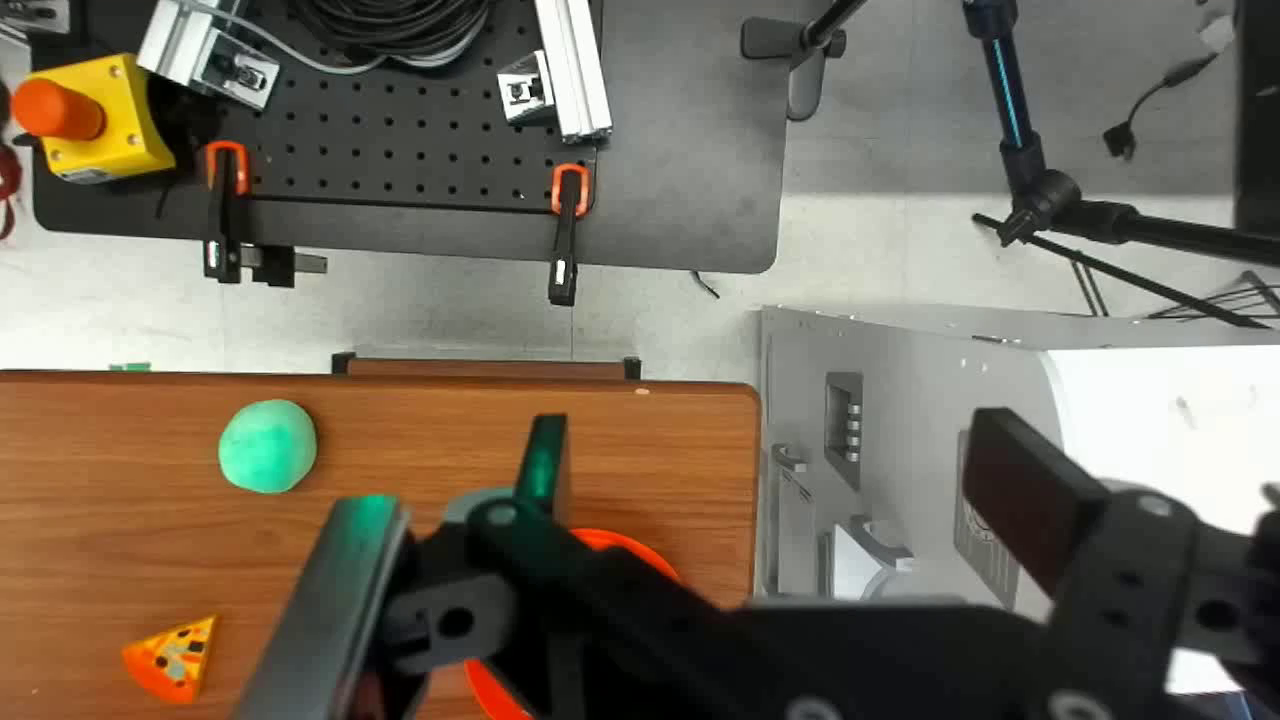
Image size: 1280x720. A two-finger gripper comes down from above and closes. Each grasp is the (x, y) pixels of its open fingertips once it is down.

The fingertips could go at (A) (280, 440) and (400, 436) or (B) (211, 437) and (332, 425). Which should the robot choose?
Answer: B

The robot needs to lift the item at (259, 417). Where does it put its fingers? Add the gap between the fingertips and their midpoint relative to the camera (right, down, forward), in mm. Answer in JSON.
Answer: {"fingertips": [[246, 393], [301, 497]], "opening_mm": 87, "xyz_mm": [-275, 62, 549]}

